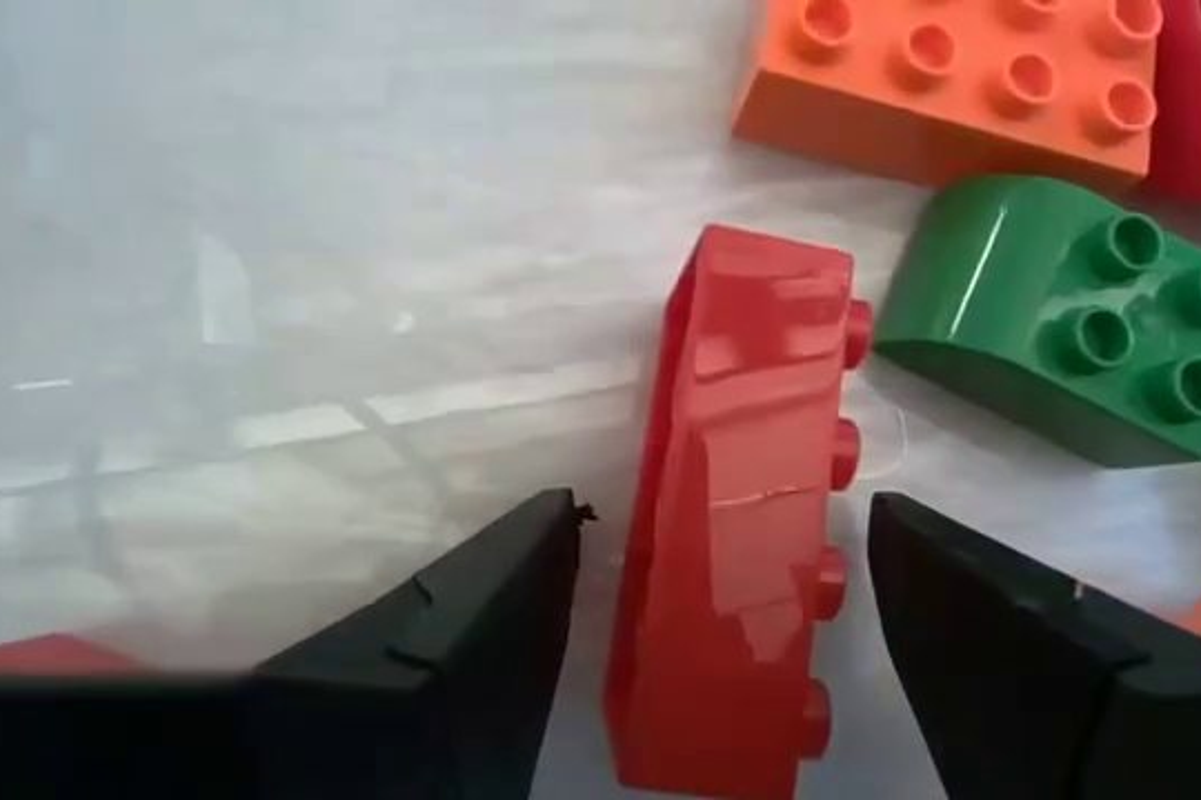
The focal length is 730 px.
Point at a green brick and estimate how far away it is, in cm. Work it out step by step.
Location: (1059, 312)
Edges: (1020, 423), (1126, 210)
Size in pixels = √((1126 − 1020)² + (423 − 210)²) = 238 px
Real size ≈ 3.5 cm
Depth = focal length × real size / size in pixels = 730 × 3.5 / 238 = 10.7 cm
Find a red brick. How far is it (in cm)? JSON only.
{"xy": [732, 501], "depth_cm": 8.1}
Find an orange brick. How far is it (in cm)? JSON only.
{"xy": [959, 90], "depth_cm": 10.6}
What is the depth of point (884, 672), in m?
0.109
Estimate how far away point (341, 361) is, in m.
0.105
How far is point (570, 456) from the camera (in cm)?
10.8
